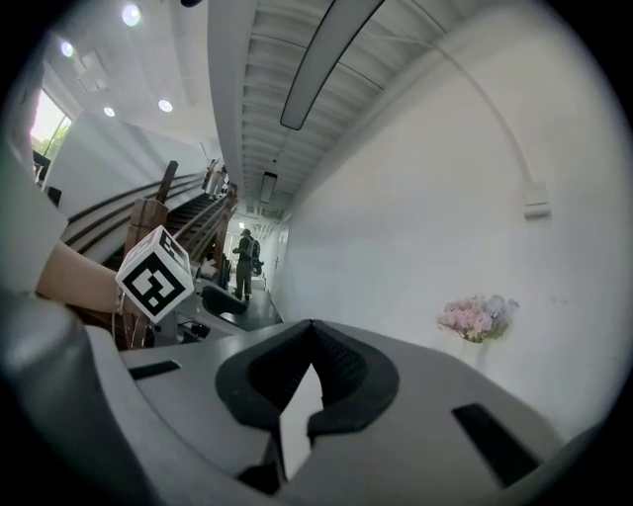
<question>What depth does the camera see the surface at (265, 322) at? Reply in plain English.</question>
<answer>The surface at (265, 322) appears at a camera distance of 2.29 meters.</answer>
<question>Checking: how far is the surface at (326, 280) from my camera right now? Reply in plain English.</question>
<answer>The range from the camera to the surface at (326, 280) is 1.26 meters.</answer>
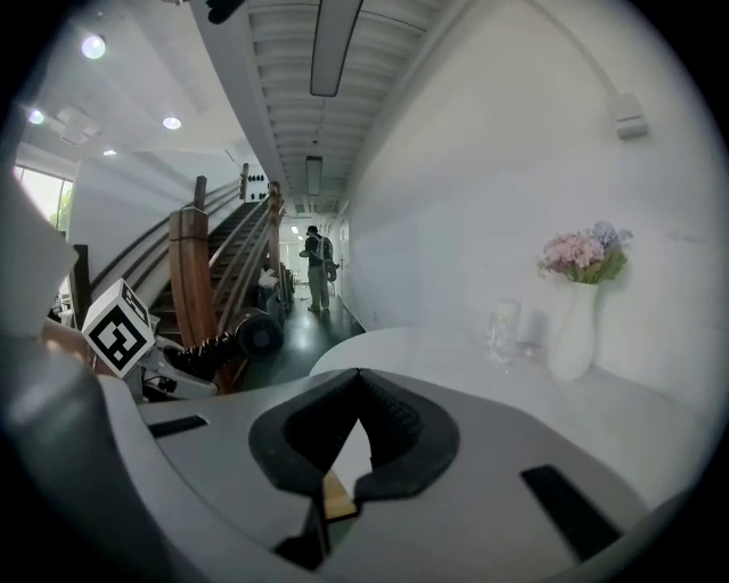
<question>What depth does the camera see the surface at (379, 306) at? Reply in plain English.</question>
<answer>The surface at (379, 306) appears at a camera distance of 1.72 meters.</answer>
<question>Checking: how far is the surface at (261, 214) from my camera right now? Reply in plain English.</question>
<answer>The range from the camera to the surface at (261, 214) is 2.03 meters.</answer>
